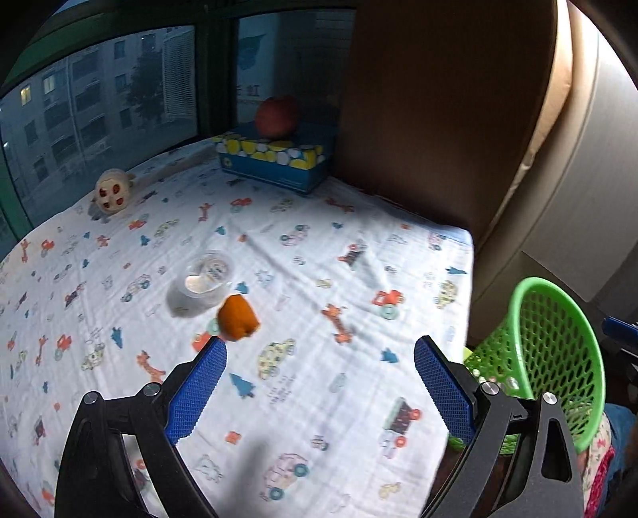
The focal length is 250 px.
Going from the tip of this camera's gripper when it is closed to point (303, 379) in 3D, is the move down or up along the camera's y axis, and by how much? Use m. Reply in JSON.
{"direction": "down", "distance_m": 0.067}

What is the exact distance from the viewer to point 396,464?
15.8 cm

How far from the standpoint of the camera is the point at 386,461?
16.1cm

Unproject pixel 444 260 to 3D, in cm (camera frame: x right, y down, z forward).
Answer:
(18.5, -1.6, 32.7)

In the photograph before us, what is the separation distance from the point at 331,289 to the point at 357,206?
0.18 m

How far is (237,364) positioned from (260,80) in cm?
93.1

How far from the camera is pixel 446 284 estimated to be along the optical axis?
296 mm

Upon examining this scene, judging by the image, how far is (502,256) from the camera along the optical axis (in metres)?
0.62

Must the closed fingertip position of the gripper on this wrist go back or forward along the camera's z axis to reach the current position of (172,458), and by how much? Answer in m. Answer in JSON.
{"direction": "back", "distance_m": 0.090}

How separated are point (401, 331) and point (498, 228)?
2.438 feet

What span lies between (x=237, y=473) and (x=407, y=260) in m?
0.32

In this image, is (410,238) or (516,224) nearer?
(410,238)

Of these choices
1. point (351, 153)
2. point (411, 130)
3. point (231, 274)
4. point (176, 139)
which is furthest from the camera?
point (176, 139)

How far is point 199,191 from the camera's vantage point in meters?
0.41

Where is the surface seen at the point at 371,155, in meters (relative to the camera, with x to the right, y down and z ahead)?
(0.091, -0.197, 0.381)

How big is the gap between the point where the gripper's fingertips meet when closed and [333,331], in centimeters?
12.5

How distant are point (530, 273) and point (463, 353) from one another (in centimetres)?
55.9

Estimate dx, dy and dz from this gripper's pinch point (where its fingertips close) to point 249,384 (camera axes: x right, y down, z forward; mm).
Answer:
(-65, 72, 77)

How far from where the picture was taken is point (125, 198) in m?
0.36

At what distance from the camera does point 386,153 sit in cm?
36.5

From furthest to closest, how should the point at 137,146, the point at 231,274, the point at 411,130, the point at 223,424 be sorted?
the point at 137,146 → the point at 411,130 → the point at 231,274 → the point at 223,424

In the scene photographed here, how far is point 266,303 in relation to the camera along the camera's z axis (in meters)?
0.27

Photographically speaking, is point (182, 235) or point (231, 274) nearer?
point (231, 274)

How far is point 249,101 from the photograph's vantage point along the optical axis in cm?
75.9

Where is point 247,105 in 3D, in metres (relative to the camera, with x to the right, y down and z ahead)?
(-0.279, -0.649, 0.774)

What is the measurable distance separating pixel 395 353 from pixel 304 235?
20.2 centimetres

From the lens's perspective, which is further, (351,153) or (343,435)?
(351,153)
